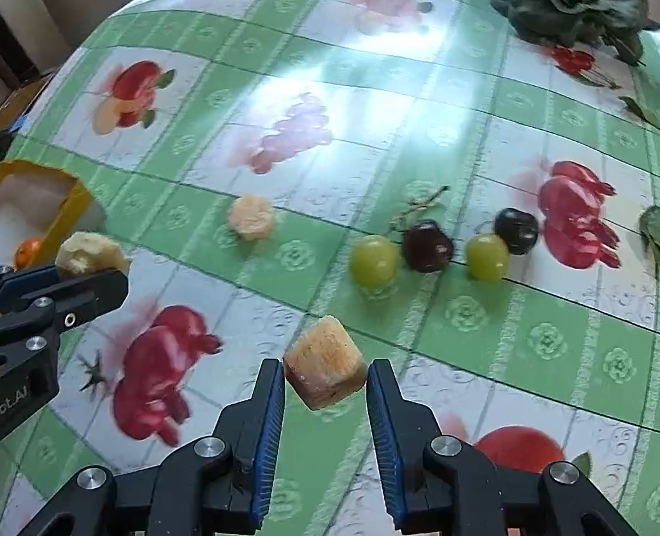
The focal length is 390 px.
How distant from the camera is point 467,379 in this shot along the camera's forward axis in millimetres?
186

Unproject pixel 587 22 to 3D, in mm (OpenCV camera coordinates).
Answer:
(259, -246, 273)

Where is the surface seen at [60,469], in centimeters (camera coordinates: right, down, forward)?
(-17.5, 13.2, 18.7)

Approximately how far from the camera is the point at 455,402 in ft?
0.595

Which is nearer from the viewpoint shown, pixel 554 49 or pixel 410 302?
pixel 410 302

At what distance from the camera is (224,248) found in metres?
0.245

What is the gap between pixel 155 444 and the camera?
7.51 inches

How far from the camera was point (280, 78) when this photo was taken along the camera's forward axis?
32.4cm

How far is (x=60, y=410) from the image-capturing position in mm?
206

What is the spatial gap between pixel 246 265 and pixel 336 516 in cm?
15.3

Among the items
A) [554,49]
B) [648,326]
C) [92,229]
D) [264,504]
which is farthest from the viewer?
[554,49]

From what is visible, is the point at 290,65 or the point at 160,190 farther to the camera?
the point at 290,65

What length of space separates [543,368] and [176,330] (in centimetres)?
21.1

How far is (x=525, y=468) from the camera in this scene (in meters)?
0.158

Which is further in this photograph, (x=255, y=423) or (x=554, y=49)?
(x=554, y=49)

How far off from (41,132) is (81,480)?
435 millimetres

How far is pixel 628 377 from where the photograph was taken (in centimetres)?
16.7

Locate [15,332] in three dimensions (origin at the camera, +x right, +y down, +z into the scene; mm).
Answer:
(-99, 20, 93)

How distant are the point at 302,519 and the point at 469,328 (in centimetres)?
13.0

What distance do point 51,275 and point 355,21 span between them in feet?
1.176

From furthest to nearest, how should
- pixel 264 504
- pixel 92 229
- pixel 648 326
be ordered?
pixel 92 229 > pixel 648 326 > pixel 264 504

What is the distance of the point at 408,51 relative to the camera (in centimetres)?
32.2

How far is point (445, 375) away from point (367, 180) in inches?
5.25
